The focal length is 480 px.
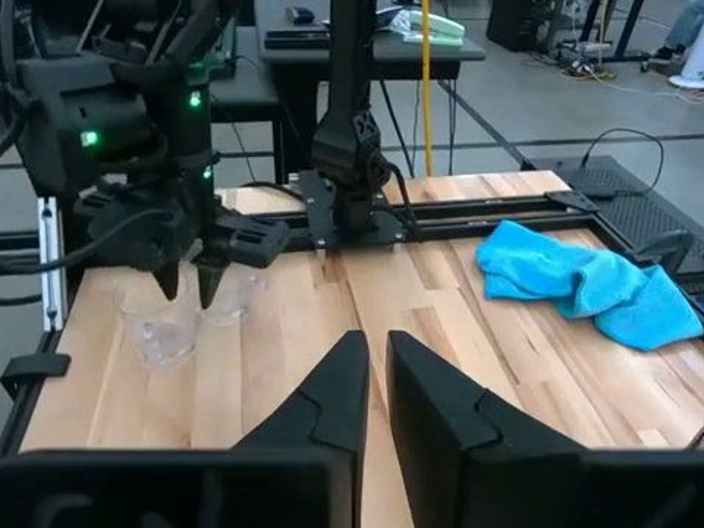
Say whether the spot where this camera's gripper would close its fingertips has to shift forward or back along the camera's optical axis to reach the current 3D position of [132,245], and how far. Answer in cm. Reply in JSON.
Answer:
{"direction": "forward", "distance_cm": 22.0}

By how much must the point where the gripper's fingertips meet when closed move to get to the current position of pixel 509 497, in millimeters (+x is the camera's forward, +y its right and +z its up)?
(-56, 10, -7)

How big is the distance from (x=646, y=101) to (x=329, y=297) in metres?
4.261

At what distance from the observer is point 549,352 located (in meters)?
0.534

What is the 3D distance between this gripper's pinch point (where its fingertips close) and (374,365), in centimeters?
40.5

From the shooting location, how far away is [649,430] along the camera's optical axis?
0.460 m

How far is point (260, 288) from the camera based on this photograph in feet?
1.946

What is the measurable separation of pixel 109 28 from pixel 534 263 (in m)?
0.530

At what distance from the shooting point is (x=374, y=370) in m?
0.501

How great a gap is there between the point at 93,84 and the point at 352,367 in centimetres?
28.9

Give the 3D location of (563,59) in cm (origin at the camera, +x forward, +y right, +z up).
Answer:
(454.9, 200.5, 193.8)

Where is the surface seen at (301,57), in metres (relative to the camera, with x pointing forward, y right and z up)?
(0.942, -0.101, 0.409)

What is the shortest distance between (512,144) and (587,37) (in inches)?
96.48

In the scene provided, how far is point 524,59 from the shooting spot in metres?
4.729

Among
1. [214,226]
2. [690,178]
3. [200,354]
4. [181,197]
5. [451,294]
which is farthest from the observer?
[690,178]

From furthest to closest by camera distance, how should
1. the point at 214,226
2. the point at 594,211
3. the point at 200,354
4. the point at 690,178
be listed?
1. the point at 690,178
2. the point at 594,211
3. the point at 200,354
4. the point at 214,226

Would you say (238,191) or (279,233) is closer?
(279,233)

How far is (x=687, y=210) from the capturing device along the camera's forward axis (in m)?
2.520

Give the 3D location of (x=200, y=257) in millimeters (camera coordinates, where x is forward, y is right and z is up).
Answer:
(398, -128, 5)

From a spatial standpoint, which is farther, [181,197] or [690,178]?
[690,178]

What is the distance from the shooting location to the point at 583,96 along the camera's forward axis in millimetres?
3907

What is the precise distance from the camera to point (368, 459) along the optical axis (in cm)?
42.0

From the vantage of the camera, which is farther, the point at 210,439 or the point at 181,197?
the point at 210,439

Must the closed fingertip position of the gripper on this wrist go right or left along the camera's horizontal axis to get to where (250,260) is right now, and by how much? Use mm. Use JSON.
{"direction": "left", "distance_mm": 88}

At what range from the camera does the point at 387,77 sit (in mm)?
963

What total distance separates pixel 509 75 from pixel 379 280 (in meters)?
4.263

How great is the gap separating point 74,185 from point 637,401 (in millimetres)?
537
